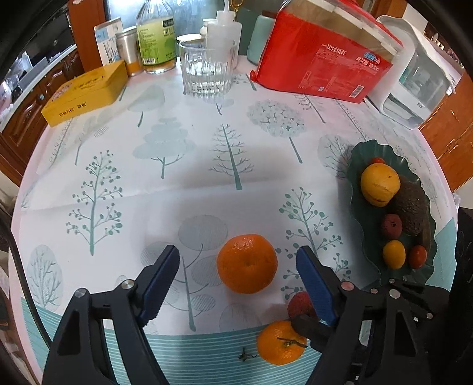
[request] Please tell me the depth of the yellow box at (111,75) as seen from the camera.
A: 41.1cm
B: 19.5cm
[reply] B: 19.5cm
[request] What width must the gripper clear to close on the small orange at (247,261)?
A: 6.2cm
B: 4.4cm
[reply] B: 4.4cm
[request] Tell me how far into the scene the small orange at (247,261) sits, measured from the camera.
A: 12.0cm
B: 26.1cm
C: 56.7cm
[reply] A: 12.0cm
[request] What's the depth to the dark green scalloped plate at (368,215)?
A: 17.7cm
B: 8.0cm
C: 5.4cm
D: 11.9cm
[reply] A: 17.7cm
